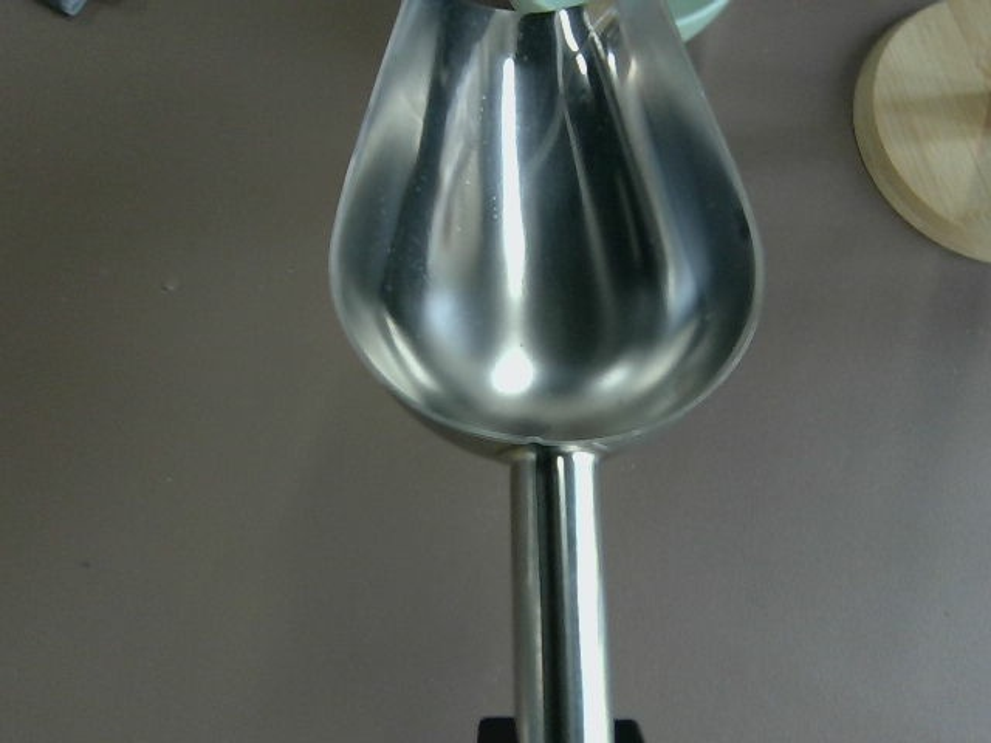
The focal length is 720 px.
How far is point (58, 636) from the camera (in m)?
0.317
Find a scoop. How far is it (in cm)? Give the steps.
Pixel: (545, 256)
Endpoints: (373, 371), (728, 371)
Span in pixels = 728 - 373 = 355 px
True span ~ 8.9 cm
Depth = focal length * true span / span in pixels = 720 * 8.9 / 355 = 18.1 cm
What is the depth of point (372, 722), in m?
0.309
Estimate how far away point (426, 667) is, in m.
0.314
